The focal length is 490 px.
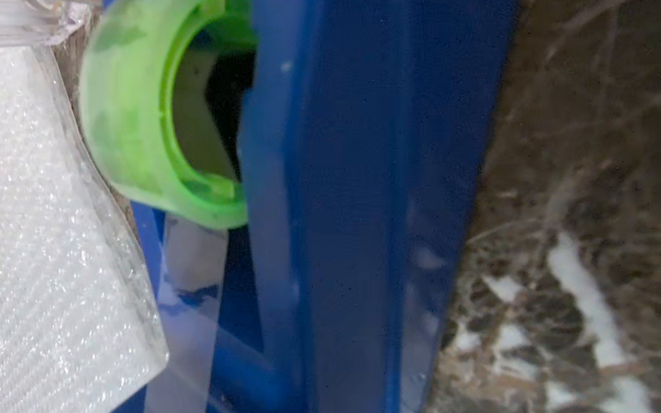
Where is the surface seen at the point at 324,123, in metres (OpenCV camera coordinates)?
(-0.002, -0.012, 0.076)

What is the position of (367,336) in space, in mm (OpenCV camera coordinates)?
(6, 24, 104)

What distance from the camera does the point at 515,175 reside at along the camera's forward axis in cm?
12.0

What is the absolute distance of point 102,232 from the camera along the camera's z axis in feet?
0.70

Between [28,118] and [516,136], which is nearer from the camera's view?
[516,136]

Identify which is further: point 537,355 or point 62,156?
point 62,156

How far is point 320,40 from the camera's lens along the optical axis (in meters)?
0.07

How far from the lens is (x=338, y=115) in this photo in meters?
0.08

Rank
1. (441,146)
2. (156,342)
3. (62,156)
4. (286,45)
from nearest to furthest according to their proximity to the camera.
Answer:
(286,45)
(441,146)
(156,342)
(62,156)

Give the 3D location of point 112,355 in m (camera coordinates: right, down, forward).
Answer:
(-0.106, 0.069, 0.220)

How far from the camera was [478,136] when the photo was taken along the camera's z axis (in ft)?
0.38

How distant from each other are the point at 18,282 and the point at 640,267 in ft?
0.99

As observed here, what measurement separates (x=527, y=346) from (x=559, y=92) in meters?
0.05

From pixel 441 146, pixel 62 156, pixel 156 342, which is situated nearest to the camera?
pixel 441 146

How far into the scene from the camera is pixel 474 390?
0.435 feet

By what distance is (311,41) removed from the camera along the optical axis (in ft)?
0.23

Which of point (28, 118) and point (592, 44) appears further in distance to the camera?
point (28, 118)

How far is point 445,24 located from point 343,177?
32mm

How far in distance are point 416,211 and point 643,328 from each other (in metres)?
0.05

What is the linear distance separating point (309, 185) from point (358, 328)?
0.113 ft

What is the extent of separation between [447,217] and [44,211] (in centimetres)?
21.9

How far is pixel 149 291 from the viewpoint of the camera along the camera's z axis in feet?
0.67

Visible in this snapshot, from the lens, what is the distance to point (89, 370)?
9.25 inches
